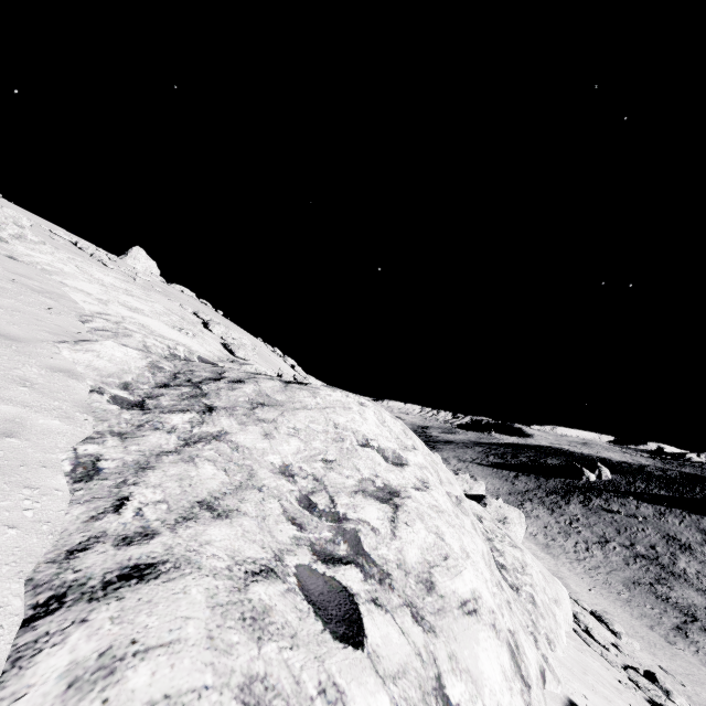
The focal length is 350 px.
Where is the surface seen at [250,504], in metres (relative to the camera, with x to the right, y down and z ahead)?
(-1.29, 1.92, 4.47)

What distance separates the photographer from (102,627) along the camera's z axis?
7.98ft

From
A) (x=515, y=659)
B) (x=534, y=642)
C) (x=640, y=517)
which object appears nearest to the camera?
(x=515, y=659)

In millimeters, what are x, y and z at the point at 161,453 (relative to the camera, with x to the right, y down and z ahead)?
(-2525, 1331, 4656)

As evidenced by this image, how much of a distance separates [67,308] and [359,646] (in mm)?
10060

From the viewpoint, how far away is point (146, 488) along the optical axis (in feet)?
12.9

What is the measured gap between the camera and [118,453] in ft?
14.3

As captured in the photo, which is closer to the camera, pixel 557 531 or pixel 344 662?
pixel 344 662

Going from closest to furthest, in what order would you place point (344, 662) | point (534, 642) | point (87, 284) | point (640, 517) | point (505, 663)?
1. point (344, 662)
2. point (505, 663)
3. point (534, 642)
4. point (87, 284)
5. point (640, 517)

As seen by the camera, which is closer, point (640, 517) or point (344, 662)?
point (344, 662)

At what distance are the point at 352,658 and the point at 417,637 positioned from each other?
136 cm

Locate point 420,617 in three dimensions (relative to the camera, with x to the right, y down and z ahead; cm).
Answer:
(85, 331, 443)

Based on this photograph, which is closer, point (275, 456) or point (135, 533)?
point (135, 533)

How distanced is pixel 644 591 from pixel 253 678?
40.8m

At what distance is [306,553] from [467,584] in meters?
2.61

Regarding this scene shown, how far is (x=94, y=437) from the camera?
4625 mm

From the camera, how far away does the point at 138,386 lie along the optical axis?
6.49 m

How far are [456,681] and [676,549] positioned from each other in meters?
51.5

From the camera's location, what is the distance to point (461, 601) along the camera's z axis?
493cm

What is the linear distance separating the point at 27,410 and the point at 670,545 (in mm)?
56560

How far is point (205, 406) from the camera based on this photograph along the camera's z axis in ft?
20.2

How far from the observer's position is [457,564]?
539cm

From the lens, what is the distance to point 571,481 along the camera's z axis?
58.1m
